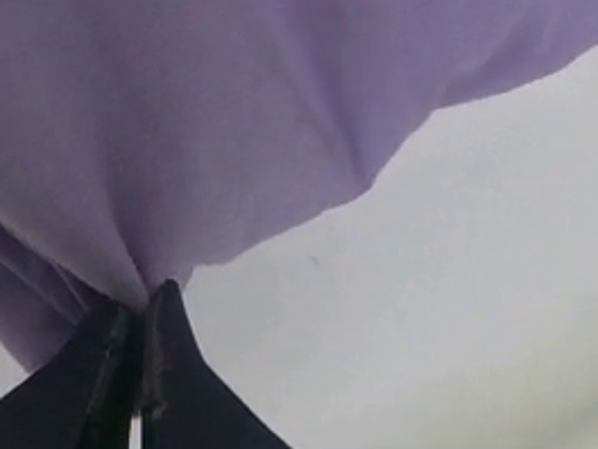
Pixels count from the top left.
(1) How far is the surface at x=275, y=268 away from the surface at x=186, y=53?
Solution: 9.9 cm
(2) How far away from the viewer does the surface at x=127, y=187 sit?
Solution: 15.2 cm
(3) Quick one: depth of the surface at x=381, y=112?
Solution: 18.5 cm
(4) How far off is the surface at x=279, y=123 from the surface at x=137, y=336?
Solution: 6.7 cm
